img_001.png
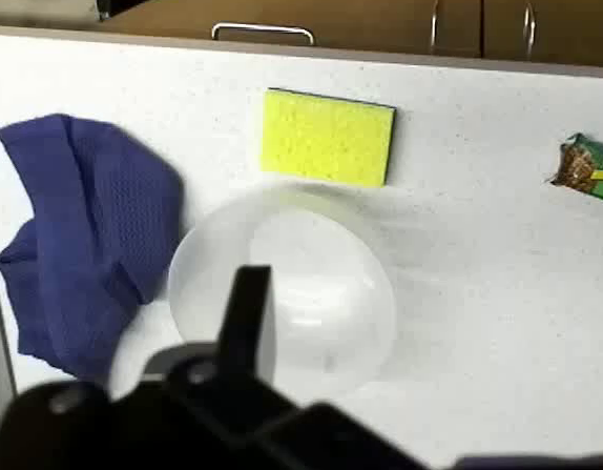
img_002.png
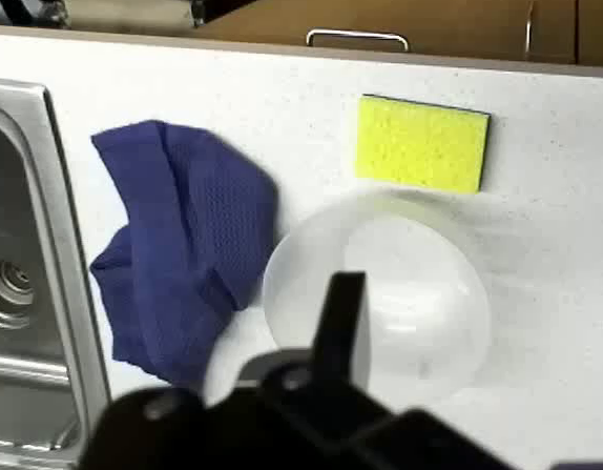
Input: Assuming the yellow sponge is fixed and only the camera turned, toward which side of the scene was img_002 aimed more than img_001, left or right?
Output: Left
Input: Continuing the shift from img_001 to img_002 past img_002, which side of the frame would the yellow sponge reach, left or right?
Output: Right
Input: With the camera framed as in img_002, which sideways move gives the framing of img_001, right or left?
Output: Right
